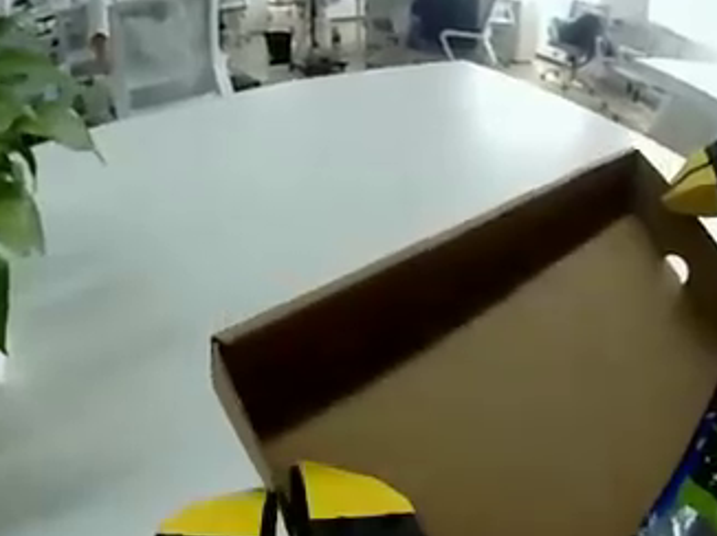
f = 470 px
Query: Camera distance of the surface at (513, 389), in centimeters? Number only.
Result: 17.3
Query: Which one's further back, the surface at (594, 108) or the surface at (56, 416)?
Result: surface at (594, 108)
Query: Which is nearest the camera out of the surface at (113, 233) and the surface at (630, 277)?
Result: surface at (630, 277)
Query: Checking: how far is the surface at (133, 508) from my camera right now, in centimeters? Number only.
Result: 23.5
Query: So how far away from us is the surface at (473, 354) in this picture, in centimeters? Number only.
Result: 17.6
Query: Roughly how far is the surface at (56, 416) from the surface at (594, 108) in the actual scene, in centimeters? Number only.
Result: 422.8
